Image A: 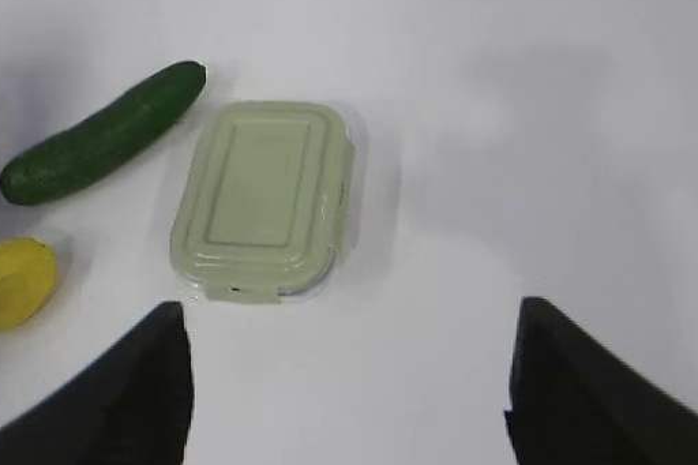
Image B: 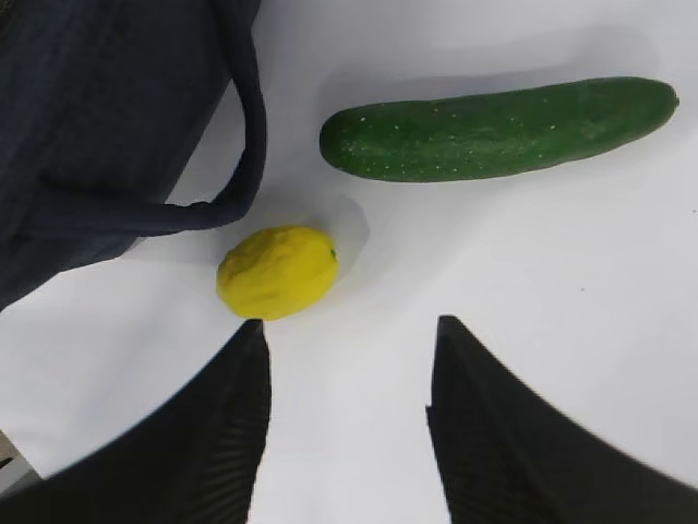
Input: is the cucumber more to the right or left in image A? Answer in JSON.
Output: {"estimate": "left"}
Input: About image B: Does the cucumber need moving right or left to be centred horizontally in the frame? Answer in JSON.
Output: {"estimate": "left"}
